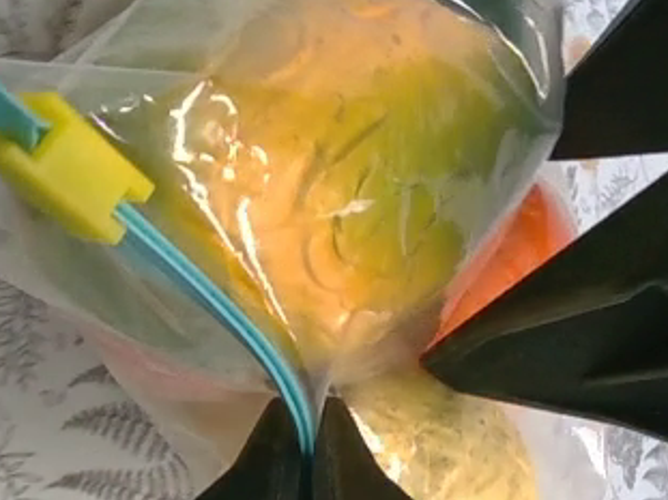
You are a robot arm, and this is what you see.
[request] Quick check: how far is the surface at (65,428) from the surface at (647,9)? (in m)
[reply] 0.197 meters
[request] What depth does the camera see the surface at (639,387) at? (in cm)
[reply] 15.9 centimeters
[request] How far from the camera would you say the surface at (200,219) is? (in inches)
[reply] 5.2 inches
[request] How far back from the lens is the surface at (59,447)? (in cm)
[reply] 24.6 centimeters
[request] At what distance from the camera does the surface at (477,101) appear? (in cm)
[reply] 17.0 centimeters
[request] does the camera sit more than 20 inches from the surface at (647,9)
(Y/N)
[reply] N
